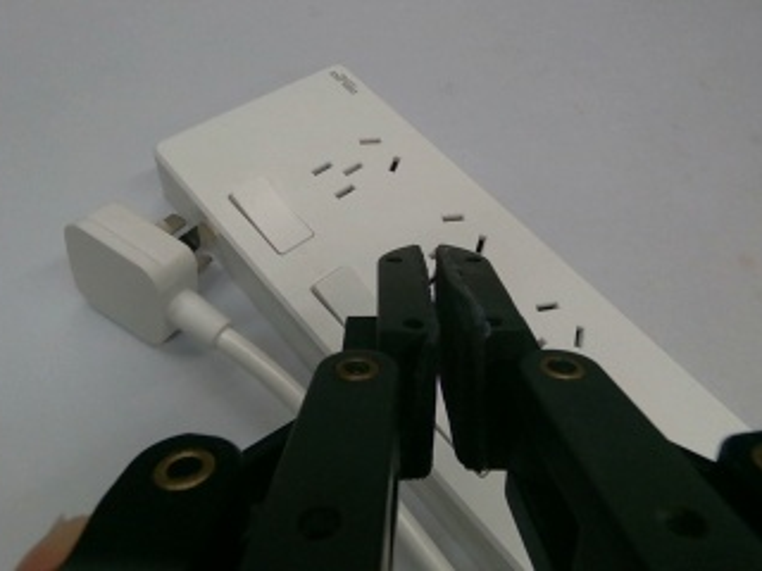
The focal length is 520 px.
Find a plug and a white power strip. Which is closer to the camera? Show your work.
Plug: pixel (134, 270), depth ≈ 14.1 cm
White power strip: pixel (317, 184), depth ≈ 17.7 cm
Compare the depths: 14.1 < 17.7
Answer: plug
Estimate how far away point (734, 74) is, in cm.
30.0
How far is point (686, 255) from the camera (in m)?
0.22
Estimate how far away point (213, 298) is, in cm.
17.8
